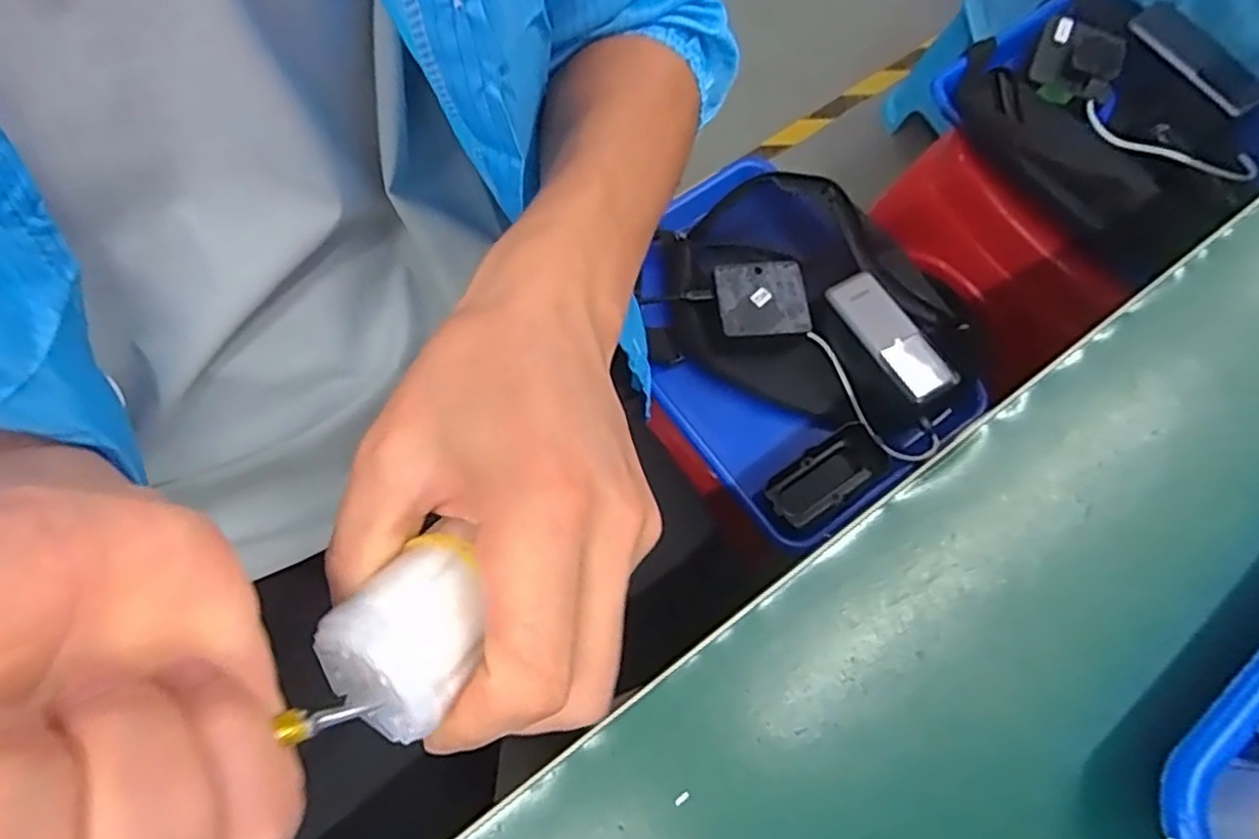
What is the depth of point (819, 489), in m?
0.591
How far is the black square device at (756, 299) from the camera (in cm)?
62.7
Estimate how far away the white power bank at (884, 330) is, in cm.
61.6
